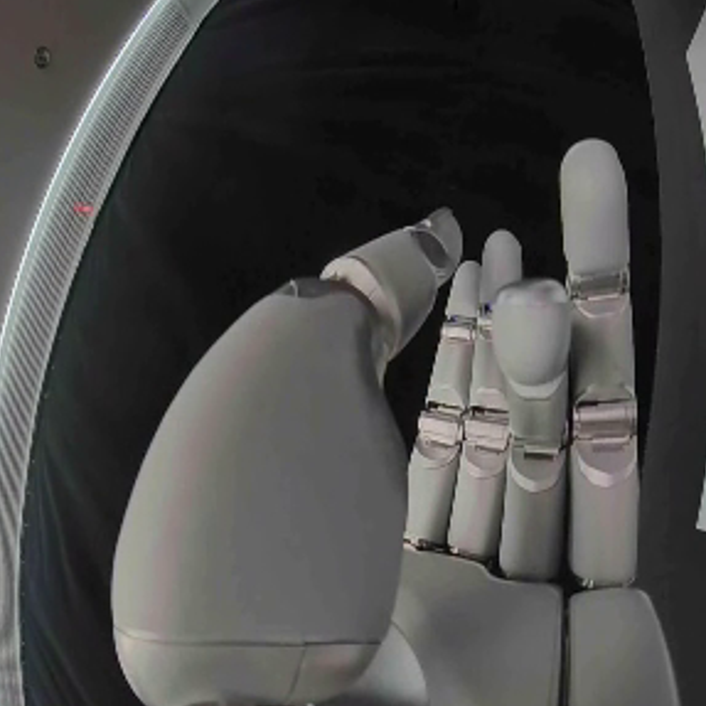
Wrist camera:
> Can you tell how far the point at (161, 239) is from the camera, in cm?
71.4 centimeters
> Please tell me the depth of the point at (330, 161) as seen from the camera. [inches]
22.2 inches
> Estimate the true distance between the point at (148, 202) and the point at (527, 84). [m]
0.898 meters
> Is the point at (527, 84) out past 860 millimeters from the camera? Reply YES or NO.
NO
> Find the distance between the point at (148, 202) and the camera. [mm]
772 millimeters
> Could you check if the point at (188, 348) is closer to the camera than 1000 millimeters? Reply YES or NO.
YES
